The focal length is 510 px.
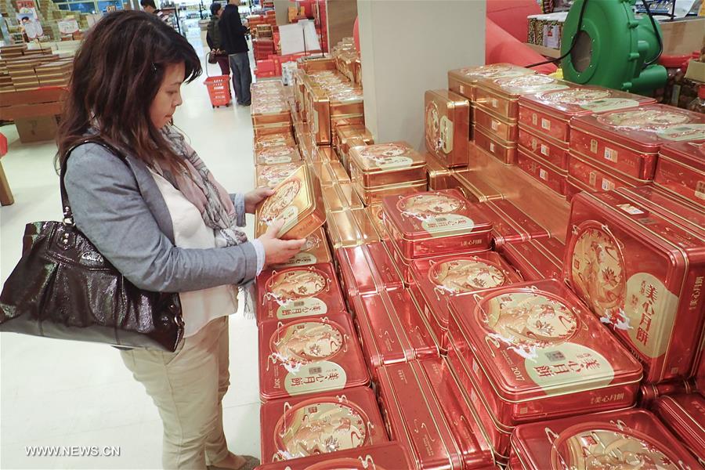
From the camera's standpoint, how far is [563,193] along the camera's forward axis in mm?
1357

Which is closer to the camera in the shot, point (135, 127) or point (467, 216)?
point (135, 127)

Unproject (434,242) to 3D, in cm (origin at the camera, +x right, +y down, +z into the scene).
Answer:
(22, 2, 140)

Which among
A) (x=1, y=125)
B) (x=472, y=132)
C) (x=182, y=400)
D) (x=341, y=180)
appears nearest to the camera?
(x=182, y=400)

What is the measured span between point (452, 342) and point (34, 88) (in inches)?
280

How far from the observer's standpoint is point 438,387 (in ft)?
3.63

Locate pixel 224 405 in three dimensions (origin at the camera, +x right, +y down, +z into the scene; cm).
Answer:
(-55, 73, 221)

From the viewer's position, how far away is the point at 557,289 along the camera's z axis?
3.47ft

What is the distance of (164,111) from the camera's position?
1.14 metres

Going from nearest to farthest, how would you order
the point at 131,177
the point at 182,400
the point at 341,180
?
the point at 131,177
the point at 182,400
the point at 341,180

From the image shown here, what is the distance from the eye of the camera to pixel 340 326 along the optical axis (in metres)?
1.34

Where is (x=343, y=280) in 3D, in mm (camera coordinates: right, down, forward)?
(-28, 142, 1590)

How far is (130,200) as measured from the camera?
3.52 ft

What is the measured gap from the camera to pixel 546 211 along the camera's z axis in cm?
144

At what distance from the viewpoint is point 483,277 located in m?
1.30

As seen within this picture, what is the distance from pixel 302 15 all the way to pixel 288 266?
20.1 ft

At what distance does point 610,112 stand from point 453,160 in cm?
73

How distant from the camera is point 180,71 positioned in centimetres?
113

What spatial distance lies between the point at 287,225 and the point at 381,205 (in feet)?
1.36

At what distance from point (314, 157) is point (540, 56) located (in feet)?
3.91

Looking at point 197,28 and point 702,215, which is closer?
point 702,215

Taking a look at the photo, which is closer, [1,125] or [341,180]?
[341,180]

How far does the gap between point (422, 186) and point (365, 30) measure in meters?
0.73
